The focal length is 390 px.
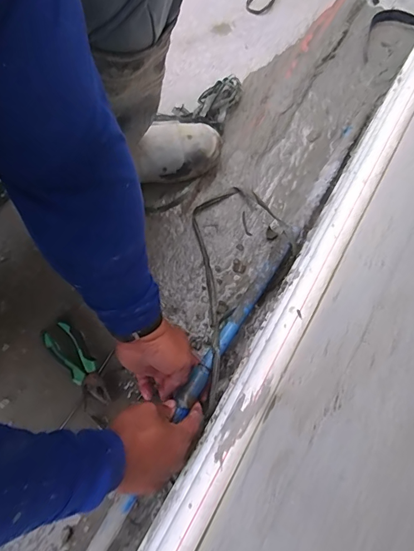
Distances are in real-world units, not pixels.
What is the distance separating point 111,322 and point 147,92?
310 millimetres

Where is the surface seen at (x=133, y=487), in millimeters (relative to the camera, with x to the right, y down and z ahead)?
(-86, 239, 478)

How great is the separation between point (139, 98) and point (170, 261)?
0.272 m

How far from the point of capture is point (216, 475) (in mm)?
342

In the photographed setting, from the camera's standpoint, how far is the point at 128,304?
0.444 metres

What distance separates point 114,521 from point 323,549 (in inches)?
17.43

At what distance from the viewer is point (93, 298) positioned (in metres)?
0.436

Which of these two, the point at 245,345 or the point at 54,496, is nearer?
the point at 54,496

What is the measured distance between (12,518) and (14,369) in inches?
12.61

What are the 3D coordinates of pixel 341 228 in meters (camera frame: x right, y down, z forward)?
(0.136, -0.049, 0.407)

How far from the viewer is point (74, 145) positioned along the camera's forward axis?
10.64 inches

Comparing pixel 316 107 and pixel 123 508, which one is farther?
pixel 316 107

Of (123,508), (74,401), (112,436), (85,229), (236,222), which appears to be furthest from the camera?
(236,222)

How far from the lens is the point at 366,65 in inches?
30.55

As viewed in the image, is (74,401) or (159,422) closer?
(159,422)

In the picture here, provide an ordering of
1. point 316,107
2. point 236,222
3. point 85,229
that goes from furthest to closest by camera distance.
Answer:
point 316,107
point 236,222
point 85,229

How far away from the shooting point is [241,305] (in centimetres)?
59.6

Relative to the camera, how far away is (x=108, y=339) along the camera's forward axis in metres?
0.638

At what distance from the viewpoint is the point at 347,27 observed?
0.786 metres

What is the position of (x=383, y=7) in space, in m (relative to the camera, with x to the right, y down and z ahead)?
(0.381, -0.582, 0.816)

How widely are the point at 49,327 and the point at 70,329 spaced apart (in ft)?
0.116

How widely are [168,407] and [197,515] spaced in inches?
8.06

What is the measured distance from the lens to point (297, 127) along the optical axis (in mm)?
738
